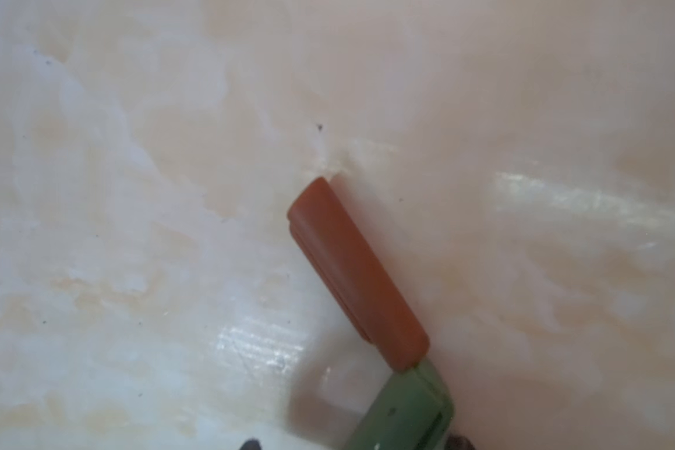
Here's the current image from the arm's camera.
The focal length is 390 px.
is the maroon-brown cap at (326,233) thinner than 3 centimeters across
Yes
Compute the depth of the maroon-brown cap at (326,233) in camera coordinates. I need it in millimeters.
86 millimeters
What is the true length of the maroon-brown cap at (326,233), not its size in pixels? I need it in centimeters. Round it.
4 centimeters
